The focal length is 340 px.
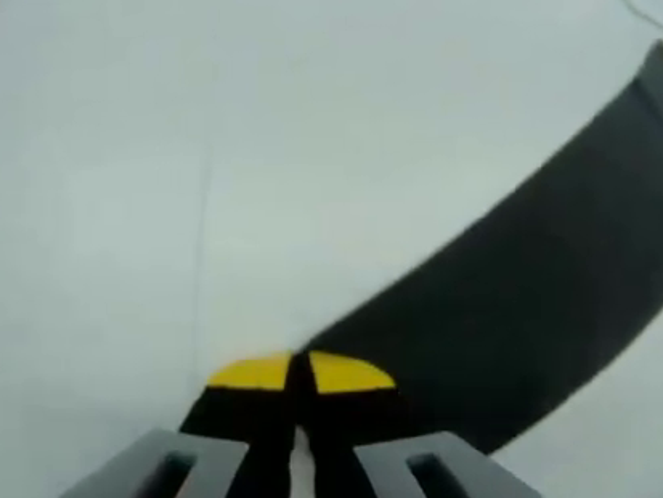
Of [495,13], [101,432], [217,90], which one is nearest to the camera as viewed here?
[101,432]

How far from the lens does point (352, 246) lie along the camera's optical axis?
13.4 centimetres

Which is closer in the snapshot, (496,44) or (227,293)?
(227,293)

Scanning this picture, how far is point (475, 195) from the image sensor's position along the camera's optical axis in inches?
5.52

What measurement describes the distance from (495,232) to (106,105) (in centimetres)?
20.9

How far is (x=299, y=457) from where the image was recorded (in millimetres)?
114

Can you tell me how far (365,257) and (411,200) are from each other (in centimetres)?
3.2

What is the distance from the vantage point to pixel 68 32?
0.17m

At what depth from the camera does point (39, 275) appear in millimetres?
126

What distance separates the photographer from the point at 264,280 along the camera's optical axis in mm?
131

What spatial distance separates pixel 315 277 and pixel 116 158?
114mm

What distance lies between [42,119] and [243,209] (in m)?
0.16

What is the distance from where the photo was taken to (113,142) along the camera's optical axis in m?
0.14

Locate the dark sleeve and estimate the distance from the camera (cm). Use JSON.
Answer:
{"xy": [525, 285], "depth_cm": 12.6}

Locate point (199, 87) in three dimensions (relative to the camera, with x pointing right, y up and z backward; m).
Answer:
(-0.066, 0.081, -0.150)

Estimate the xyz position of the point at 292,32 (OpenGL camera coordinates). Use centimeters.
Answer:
(-1.9, 11.8, -16.0)

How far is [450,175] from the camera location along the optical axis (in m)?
0.14

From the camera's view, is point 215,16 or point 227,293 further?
point 215,16
